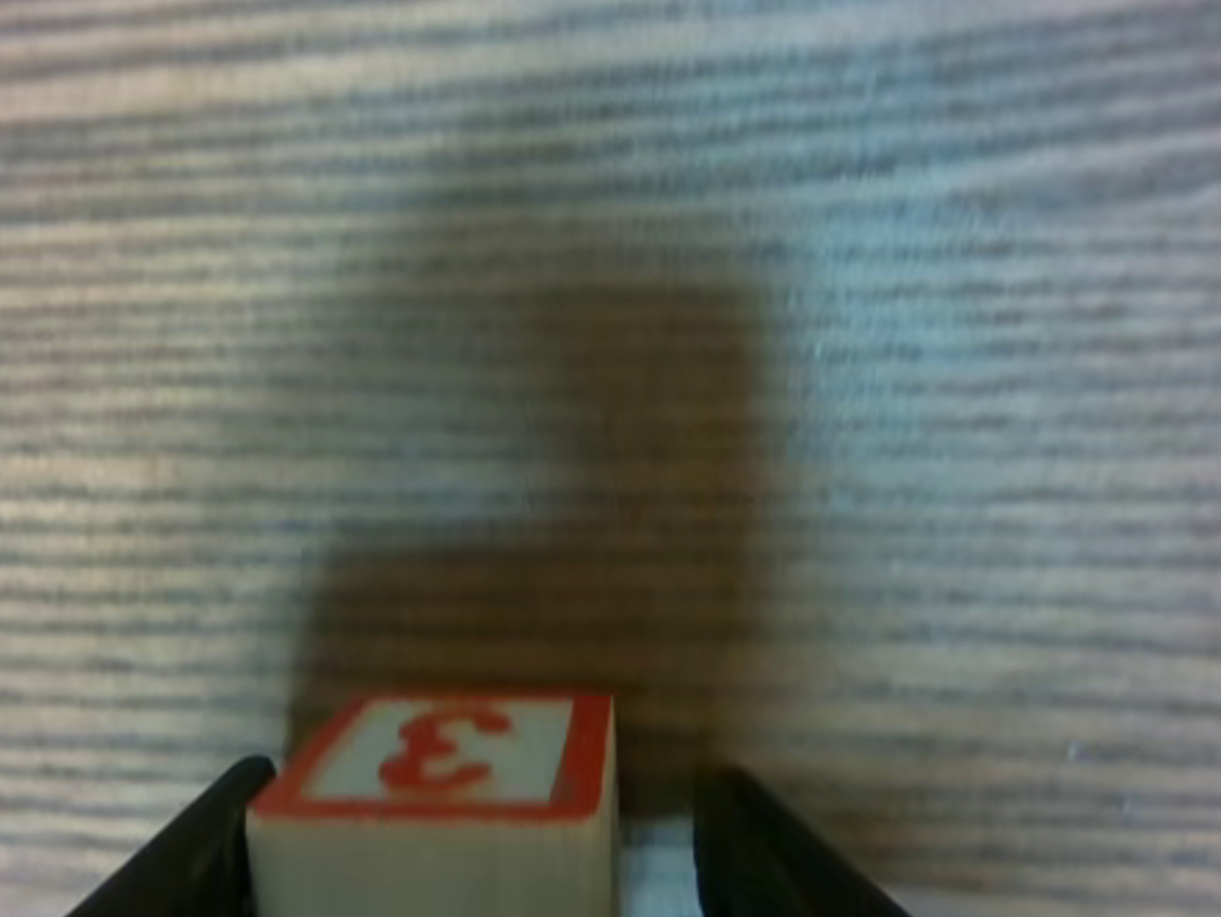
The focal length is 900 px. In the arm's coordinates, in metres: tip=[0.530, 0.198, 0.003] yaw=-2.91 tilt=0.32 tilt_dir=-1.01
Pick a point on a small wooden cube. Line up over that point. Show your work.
Small wooden cube: pixel (432, 821)
Going straight down, the gripper lands at: (512, 811)
Gap right in the image ≈ -0.004 m
Gap up in the image ≈ 0.010 m
Image right, in the arm's axes = (cos(yaw), sin(yaw)) = (cos(-2.91), sin(-2.91)) = (-0.973, -0.230)
Image up, in the arm's axes = (-sin(yaw), cos(yaw)) = (0.230, -0.973)
Move = gap right × image right + gap up × image up = -0.004 × (-0.973, -0.230) + 0.010 × (0.230, -0.973) = (0.006, -0.009) m
New position = tip + move = (0.530, 0.198) + (0.006, -0.009) = (0.536, 0.189) m
Distance to move = √(0.006² + (-0.009)²) = 0.011 m
Already lined up (within 0.02 m)? 0.011 < 0.02, so yes
